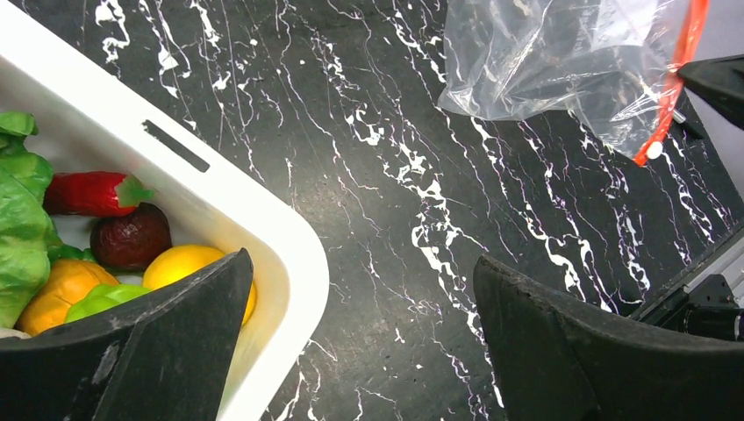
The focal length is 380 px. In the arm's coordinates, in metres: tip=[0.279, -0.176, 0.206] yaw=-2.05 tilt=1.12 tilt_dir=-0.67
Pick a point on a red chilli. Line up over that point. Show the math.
Red chilli: pixel (99, 193)
Going straight down, the gripper lands at: (325, 269)
Gap right in the picture ≈ -0.126 m
Gap up in the picture ≈ 0.047 m
Picture right, in the arm's axes = (cos(yaw), sin(yaw)) = (cos(-2.05), sin(-2.05)) = (-0.461, -0.887)
Picture up, in the arm's axes = (-sin(yaw), cos(yaw)) = (0.887, -0.461)
Move = gap right * picture right + gap up * picture up = -0.126 * (-0.461, -0.887) + 0.047 * (0.887, -0.461) = (0.100, 0.090) m
New position = tip + move = (0.279, -0.176) + (0.100, 0.090) = (0.379, -0.086) m
Distance to move = sqrt(0.100^2 + 0.090^2) = 0.135 m
Lined up already (within 0.02 m)? 0.135 >= 0.02, so no
